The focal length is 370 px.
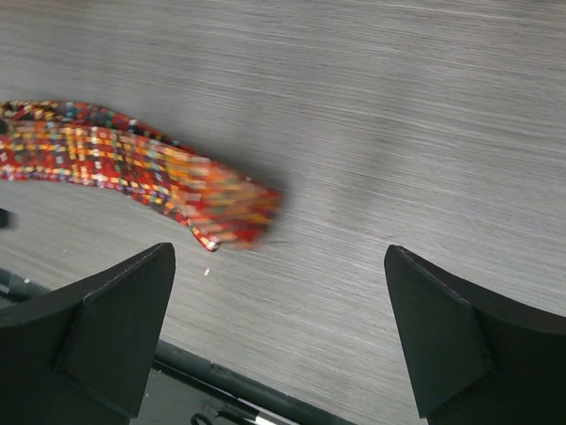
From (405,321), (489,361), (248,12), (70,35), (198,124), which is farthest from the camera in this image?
(70,35)

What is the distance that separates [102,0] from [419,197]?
379 millimetres

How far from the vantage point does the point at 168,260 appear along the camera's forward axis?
14.0 cm

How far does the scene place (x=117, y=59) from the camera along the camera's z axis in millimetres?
386

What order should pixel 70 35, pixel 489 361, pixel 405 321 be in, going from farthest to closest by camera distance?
pixel 70 35 → pixel 405 321 → pixel 489 361

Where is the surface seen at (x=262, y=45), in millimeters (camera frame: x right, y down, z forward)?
(-19, -154, 337)

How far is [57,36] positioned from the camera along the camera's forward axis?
406 millimetres

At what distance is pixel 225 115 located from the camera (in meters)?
0.357

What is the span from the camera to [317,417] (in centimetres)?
37.5

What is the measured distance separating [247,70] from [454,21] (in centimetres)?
18.1

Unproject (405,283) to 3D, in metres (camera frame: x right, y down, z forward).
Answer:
(0.041, 0.024, 0.125)

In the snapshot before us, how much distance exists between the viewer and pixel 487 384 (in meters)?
0.074

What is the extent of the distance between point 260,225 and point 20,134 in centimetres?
29.8

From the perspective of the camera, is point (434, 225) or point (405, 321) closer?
point (405, 321)

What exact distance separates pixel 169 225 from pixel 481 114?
313 mm

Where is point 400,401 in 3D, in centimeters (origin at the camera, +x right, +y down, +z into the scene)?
(11.0, 17.7, 34.2)

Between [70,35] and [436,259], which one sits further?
[70,35]

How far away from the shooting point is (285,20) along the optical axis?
32.8 cm

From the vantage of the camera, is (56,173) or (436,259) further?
(56,173)

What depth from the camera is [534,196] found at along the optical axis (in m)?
0.287

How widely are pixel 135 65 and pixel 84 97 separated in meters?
0.075

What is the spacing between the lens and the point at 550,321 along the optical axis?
0.237 feet

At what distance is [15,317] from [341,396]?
34.6 cm
